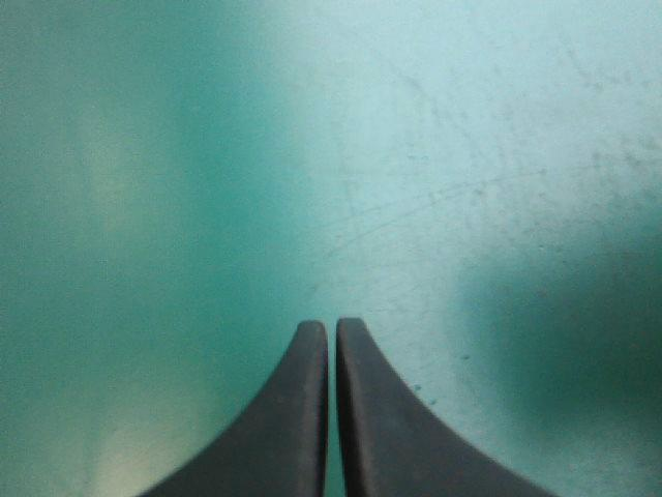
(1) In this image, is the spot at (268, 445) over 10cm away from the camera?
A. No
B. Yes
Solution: A
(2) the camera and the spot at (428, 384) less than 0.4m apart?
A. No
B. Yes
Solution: B
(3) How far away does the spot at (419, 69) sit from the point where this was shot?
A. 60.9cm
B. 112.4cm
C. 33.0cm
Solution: C
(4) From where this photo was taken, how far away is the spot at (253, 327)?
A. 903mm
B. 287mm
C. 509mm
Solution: B
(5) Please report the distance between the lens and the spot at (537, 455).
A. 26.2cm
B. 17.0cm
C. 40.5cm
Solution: A
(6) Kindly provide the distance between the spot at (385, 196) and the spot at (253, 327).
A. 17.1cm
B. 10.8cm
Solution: B
